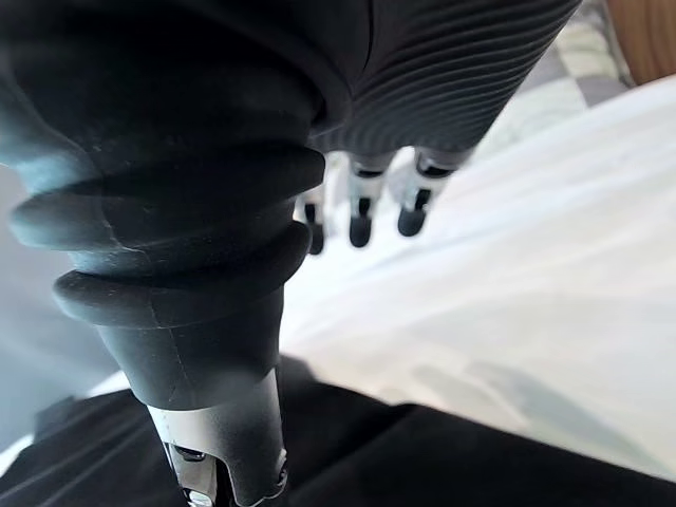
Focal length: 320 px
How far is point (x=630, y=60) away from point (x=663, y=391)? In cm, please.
53.4 centimetres

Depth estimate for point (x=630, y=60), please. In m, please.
0.441 metres

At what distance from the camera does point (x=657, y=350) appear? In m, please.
0.155 metres

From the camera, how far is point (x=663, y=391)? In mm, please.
143 millimetres

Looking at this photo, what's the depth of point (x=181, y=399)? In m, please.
0.069 metres

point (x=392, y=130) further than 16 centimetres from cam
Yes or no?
No

